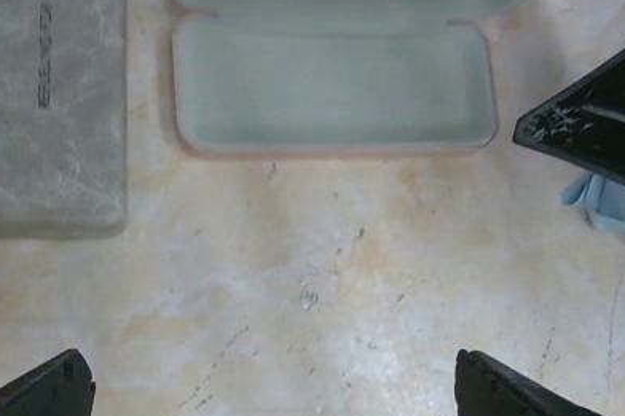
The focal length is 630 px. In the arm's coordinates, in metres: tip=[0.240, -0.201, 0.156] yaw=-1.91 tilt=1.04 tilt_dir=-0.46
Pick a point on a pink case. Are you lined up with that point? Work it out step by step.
Pink case: at (327, 39)
Going straight down, the gripper lands at: (216, 376)
Error right in the image ~ 0.054 m
Error up in the image ~ 0.171 m
Image right, in the arm's axes = (cos(yaw), sin(yaw)) = (cos(-1.91), sin(-1.91)) = (-0.333, -0.943)
Image up, in the arm's axes = (-sin(yaw), cos(yaw)) = (0.943, -0.333)
Move = error right * image right + error up * image up = 0.054 * (-0.333, -0.943) + 0.171 * (0.943, -0.333) = (0.143, -0.108) m
Target = tip + move = (0.240, -0.201) + (0.143, -0.108) = (0.383, -0.309) m
Length of the move = sqrt(0.143**2 + (-0.108)**2) = 0.179 m
Lined up (within 0.02 m)? 0.179 >= 0.02, so no
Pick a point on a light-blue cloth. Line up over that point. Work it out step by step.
Light-blue cloth: at (617, 208)
Going straight down, the gripper lands at: (216, 376)
Error right in the image ~ 0.209 m
Error up in the image ~ 0.087 m
Image right, in the arm's axes = (cos(yaw), sin(yaw)) = (cos(-1.91), sin(-1.91)) = (-0.333, -0.943)
Image up, in the arm's axes = (-sin(yaw), cos(yaw)) = (0.943, -0.333)
Move = error right * image right + error up * image up = 0.209 * (-0.333, -0.943) + 0.087 * (0.943, -0.333) = (0.012, -0.226) m
Target = tip + move = (0.240, -0.201) + (0.012, -0.226) = (0.252, -0.427) m
Length of the move = sqrt(0.012**2 + (-0.226)**2) = 0.226 m
Already lined up (within 0.02 m)? 0.226 >= 0.02, so no
